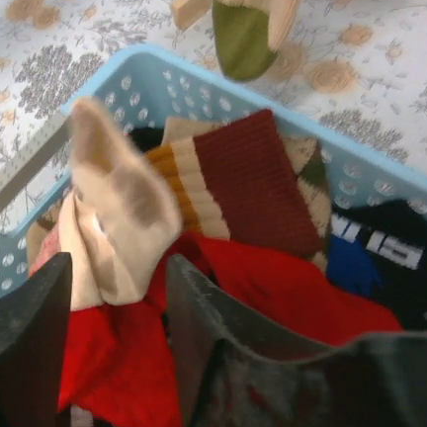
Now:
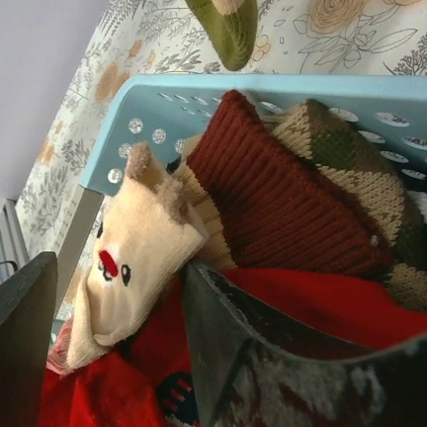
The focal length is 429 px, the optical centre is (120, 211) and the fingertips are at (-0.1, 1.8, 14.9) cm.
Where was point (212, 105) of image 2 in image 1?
[212, 102]
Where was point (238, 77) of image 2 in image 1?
[253, 94]
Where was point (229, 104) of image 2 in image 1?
[265, 118]
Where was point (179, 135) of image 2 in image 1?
[146, 104]
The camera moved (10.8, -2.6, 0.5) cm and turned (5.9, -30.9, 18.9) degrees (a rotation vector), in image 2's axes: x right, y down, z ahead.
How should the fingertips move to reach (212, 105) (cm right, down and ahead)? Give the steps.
Same point in image 1: (212, 102)
Lens distortion: small
Without the rotation = (212, 102) rotated by (-5.9, 30.9, -18.9) degrees = (455, 49)
Shift in x = 455 − 212 = 243 px
Pixels from centre = 455 − 120 = 335 px
Depth = (focal length × move right − pixels from centre × move ahead) ÷ shift = (429 × 10.8 − 335 × 0.5) ÷ 243 = (4633.2 − 167.5) ÷ 243 = 4465.7 ÷ 243 = 18.4 cm
Right of the camera = (x − centre x) × depth ÷ focal length = (212 − 120) × 18.4 ÷ 429 = 3.9 cm
Down from the camera = (y − centre y) × depth ÷ focal length = (105 − 211) × 18.4 ÷ 429 = -4.5 cm
Offset = (right, down, depth) − fingertips = (3.9, -4.5, 18.4) − (-0.1, 1.8, 14.9) = (4.0, -6.3, 3.5) cm
Would the fingertips close on that exact spot? no
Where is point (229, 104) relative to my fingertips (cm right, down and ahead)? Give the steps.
Same point in image 1: (265, 118)
Lens distortion: small
Without the rotation = (265, 118) rotated by (-5.9, 30.9, -18.9) degrees = (550, 30)
Shift in x = 550 − 229 = 321 px
Pixels from centre = 550 − 120 = 430 px
Depth = (focal length × move right − pixels from centre × move ahead) ÷ shift = (429 × 10.8 − 430 × 0.5) ÷ 321 = (4633.2 − 215) ÷ 321 = 4418.2 ÷ 321 = 13.8 cm
Right of the camera = (x − centre x) × depth ÷ focal length = (229 − 120) × 13.8 ÷ 429 = 3.5 cm
Down from the camera = (y − centre y) × depth ÷ focal length = (104 − 211) × 13.8 ÷ 429 = -3.4 cm
Offset = (right, down, depth) − fingertips = (3.5, -3.4, 13.8) − (-0.1, 1.8, 14.9) = (3.6, -5.2, -1.1) cm
Would the fingertips close on that exact spot? no
